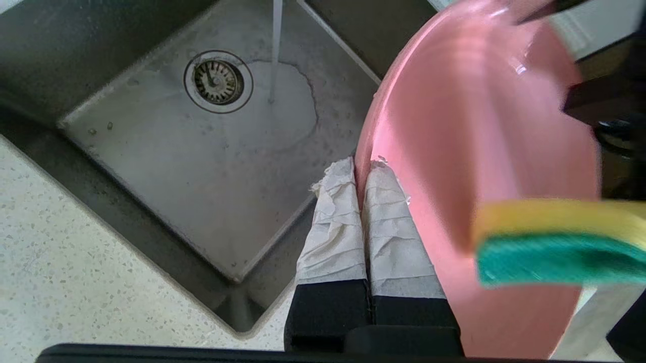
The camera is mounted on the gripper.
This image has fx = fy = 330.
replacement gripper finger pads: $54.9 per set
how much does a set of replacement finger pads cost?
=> A set of replacement finger pads costs $54.9.
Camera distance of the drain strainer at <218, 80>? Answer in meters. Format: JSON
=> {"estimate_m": 0.594}
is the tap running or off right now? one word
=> Running
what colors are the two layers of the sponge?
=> The sponge is yellow on one layer and green on the other.
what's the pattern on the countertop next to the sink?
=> fine speckles
